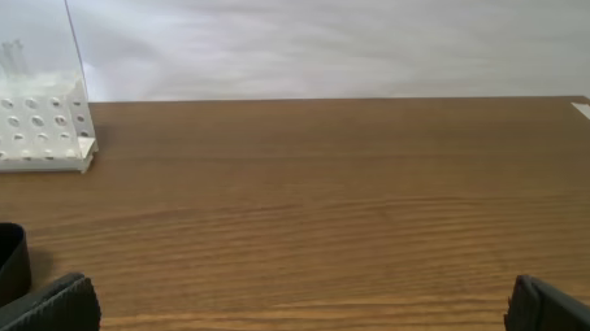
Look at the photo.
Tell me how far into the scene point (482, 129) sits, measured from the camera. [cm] Approximately 57.1 cm.
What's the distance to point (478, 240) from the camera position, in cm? I'd estimate 37.5 cm.
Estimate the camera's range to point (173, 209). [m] Approximately 0.401 m.
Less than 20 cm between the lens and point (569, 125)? Nope.
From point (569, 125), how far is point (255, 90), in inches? About 17.7 in, straight-line.
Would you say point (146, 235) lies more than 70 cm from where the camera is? Nope.
